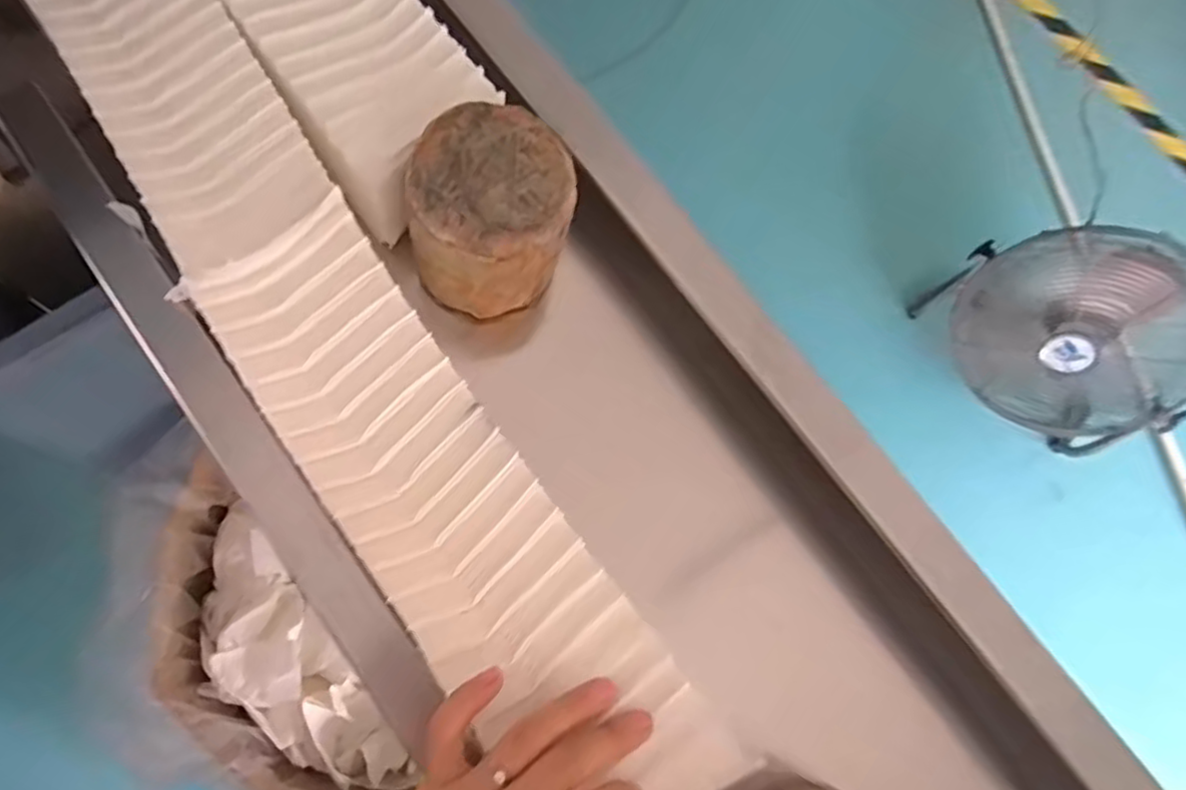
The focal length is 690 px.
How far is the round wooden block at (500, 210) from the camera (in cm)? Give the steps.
Edge pixels: (485, 101), (485, 320)
Actual span ≈ 13.0 cm
Span in pixels = 320 - 101 = 219 px
Distance = focal length * actual span / span in pixels = 690 * 13.0 / 219 = 41.0 cm
